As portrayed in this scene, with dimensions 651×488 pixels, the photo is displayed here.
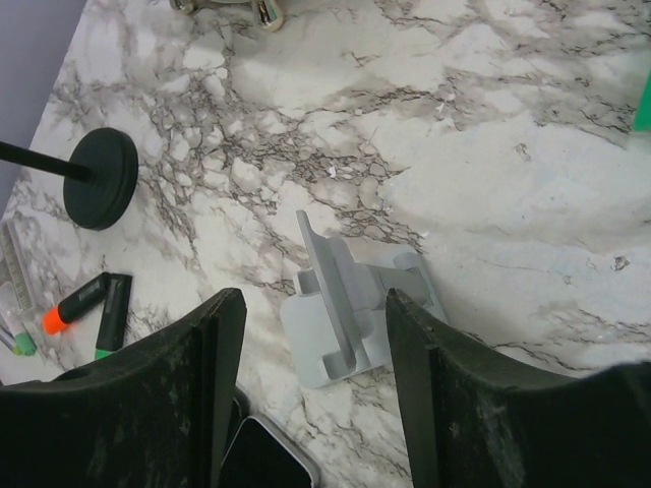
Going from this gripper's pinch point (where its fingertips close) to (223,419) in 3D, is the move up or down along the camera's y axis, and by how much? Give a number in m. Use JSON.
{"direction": "down", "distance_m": 0.032}

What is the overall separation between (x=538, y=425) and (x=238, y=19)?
0.41m

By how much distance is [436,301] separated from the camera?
24.2 cm

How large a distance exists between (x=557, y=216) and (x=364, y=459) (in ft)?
0.62

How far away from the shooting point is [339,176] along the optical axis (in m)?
0.29

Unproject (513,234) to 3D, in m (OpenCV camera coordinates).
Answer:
(0.107, -0.007, 0.230)

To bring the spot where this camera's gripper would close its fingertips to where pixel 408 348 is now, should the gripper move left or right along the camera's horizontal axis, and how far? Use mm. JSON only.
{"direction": "right", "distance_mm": 27}

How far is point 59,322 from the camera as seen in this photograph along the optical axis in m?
0.42

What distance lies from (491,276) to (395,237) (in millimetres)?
65

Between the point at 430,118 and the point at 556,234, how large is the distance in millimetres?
108

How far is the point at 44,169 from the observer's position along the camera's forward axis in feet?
1.25

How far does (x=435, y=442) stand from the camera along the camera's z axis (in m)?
0.08

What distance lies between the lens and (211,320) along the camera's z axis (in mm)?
108

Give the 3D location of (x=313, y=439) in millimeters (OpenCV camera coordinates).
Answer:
(-10, 133, 273)

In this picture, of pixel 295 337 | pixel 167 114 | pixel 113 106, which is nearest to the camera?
pixel 295 337

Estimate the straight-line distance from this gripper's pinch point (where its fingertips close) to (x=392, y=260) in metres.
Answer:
0.12

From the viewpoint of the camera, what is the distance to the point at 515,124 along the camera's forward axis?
9.36 inches

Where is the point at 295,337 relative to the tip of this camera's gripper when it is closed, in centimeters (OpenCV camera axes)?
(-1.8, 4.5, 13.5)

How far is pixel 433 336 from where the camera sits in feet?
0.31

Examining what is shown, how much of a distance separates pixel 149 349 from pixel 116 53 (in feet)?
1.62

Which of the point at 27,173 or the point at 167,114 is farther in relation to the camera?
the point at 27,173

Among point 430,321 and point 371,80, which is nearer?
point 430,321

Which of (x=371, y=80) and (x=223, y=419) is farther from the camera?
(x=371, y=80)

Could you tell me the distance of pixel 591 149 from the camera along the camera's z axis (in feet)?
0.71

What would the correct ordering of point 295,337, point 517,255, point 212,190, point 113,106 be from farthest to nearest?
point 113,106 > point 212,190 > point 295,337 > point 517,255

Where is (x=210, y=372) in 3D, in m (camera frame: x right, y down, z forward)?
(-0.032, 0.033, 0.106)

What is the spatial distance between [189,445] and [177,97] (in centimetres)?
38.1
